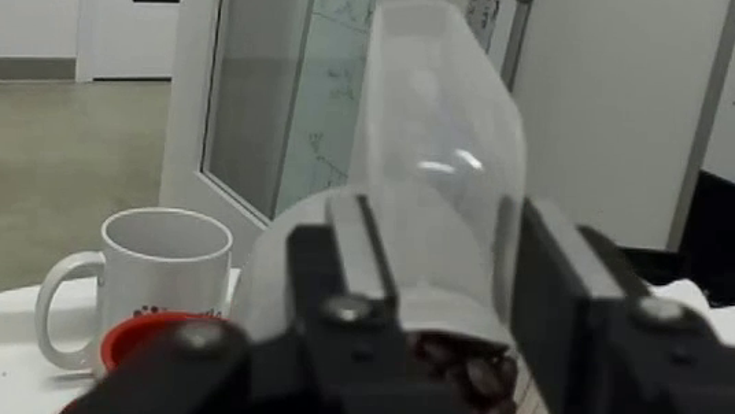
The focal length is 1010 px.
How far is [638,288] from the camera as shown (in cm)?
14.0

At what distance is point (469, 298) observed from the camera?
16.4 centimetres

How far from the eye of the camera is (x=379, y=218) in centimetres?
16.1

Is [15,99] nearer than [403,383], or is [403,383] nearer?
[403,383]

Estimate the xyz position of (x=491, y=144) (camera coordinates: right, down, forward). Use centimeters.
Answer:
(2.1, -1.1, 17.5)

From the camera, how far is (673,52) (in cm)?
109.0

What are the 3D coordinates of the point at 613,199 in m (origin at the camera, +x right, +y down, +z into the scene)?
(0.272, -0.010, 1.170)

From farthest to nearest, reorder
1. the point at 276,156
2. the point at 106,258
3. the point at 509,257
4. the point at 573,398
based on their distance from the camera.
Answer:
the point at 276,156 → the point at 106,258 → the point at 509,257 → the point at 573,398

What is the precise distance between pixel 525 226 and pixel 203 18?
179.3 cm

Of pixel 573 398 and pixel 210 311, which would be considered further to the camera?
pixel 210 311

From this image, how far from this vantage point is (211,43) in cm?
188.1

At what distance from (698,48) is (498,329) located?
38.35 inches

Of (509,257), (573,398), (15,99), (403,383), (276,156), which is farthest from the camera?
(15,99)

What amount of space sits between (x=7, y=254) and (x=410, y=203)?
2.34 m

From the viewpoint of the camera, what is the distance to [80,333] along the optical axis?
63.9 cm

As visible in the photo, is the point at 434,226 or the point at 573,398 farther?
the point at 434,226

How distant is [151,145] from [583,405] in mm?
3160

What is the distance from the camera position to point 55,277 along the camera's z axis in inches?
22.22

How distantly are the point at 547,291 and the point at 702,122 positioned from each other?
0.98 m

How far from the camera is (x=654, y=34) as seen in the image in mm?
1107

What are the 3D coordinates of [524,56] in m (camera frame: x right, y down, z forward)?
(0.190, -0.186, 1.261)

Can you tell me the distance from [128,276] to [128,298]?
0.58 inches

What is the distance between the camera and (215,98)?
1.91m
